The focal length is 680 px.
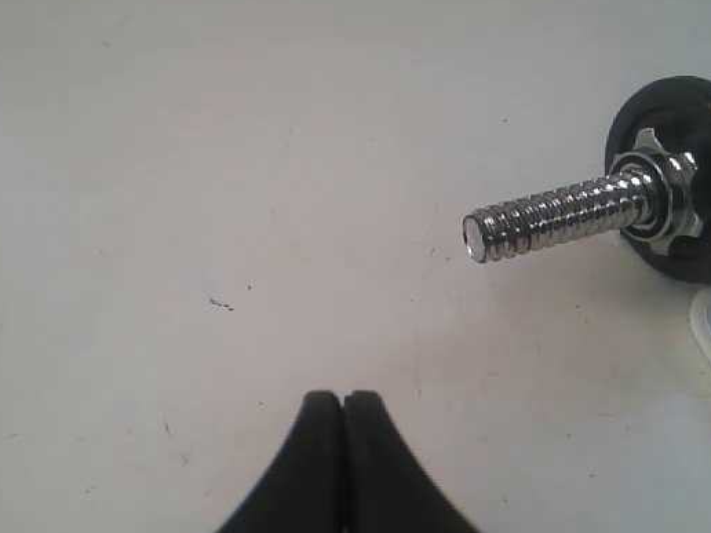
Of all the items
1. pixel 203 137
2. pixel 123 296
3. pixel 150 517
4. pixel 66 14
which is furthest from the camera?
pixel 66 14

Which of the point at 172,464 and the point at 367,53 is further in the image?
the point at 367,53

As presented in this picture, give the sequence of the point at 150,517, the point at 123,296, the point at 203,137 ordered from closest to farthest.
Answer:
the point at 150,517 → the point at 123,296 → the point at 203,137

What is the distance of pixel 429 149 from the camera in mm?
410

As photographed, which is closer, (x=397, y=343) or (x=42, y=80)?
(x=397, y=343)

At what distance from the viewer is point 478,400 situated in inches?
10.78

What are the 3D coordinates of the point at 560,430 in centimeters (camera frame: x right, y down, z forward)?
(7.8, 6.2, 26.3)

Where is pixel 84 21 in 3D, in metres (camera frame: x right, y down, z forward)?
(-0.222, -0.201, 0.550)

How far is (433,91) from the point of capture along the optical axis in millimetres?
460

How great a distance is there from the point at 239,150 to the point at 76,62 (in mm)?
180

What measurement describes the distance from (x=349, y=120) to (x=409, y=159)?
5.7cm

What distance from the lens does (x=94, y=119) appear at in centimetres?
43.9

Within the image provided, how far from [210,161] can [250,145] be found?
0.028 metres

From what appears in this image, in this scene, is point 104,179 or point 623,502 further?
point 104,179

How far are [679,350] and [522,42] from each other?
11.72 inches

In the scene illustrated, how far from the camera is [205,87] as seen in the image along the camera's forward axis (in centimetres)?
46.9

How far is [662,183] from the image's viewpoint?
287 mm

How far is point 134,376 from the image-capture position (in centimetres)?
28.3

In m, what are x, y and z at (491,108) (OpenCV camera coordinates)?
(0.088, -0.103, 0.443)

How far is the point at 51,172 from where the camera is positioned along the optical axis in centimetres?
39.6

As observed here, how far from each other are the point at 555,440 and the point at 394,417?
0.199 ft

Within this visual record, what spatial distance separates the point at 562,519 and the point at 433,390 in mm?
67

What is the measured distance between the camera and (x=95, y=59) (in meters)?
0.501
